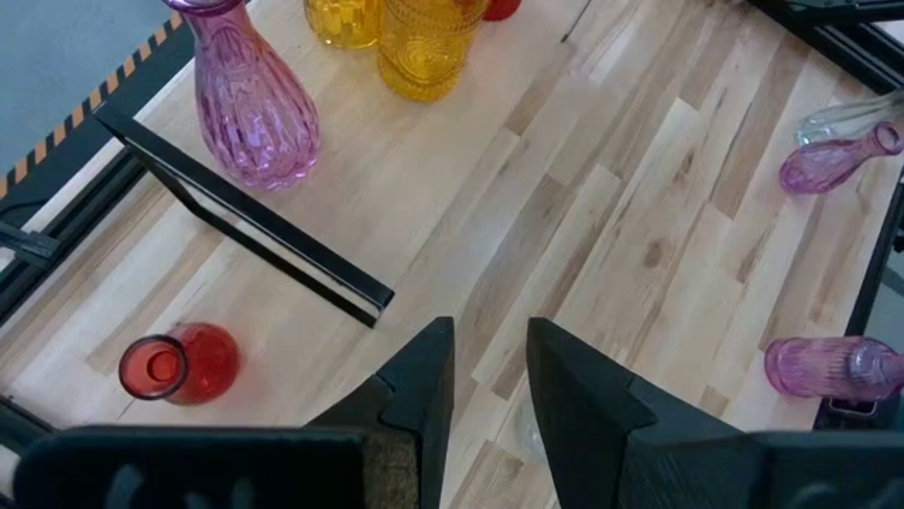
To push the ribbed pink vase at (256,105) off the nearer of the photo's left and right edges, which side of it do I poke, right or left? right
After turning this image a quarter turn clockwise, is the yellow vase at (428,27) above or below the ribbed pink vase at (256,105)? below
Which way in the image should the red vase at (180,362) be dragged so it ends up nearer the yellow vase at (428,27), right or left? right
If you stood where the camera is, facing the same way, which way, left or right, would you turn your head to look straight at the red vase at (180,362)? left
